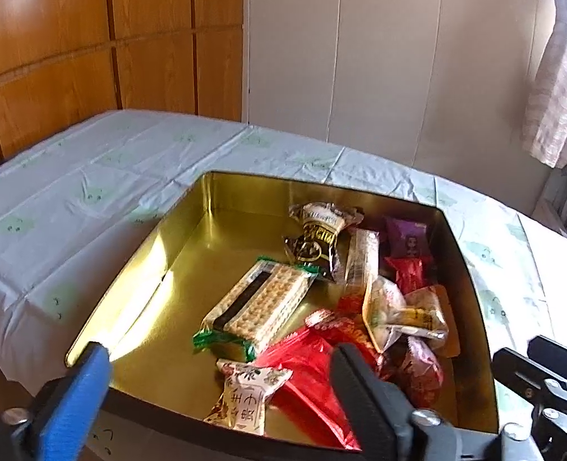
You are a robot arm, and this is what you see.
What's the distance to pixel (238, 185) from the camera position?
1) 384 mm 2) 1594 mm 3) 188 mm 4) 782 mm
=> 1) 384 mm
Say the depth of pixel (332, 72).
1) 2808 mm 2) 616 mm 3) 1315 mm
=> 3) 1315 mm
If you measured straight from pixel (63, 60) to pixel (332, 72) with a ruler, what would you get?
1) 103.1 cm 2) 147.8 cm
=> 1) 103.1 cm
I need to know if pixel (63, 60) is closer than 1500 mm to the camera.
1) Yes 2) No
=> 1) Yes
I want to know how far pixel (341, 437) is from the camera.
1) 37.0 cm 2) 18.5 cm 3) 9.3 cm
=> 2) 18.5 cm
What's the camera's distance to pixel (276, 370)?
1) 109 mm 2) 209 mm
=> 2) 209 mm
